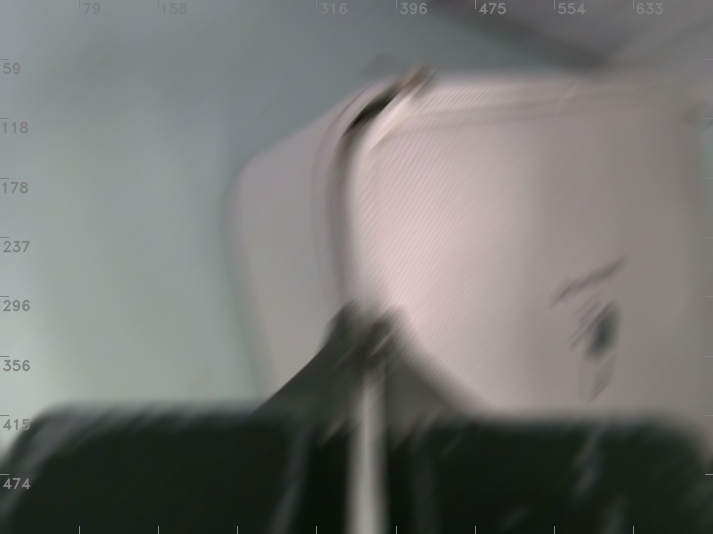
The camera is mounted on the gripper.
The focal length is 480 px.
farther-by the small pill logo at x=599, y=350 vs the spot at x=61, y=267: 1 in.
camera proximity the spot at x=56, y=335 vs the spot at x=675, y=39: The spot at x=56, y=335.
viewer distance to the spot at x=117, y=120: 8 in.
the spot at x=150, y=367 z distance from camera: 8 in.
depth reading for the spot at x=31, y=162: 7 in.
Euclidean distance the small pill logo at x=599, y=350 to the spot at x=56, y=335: 9 in.
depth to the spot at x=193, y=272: 8 in.
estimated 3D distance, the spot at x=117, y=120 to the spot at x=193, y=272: 3 in.
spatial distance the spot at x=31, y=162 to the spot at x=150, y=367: 3 in.
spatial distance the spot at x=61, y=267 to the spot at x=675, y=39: 16 in.
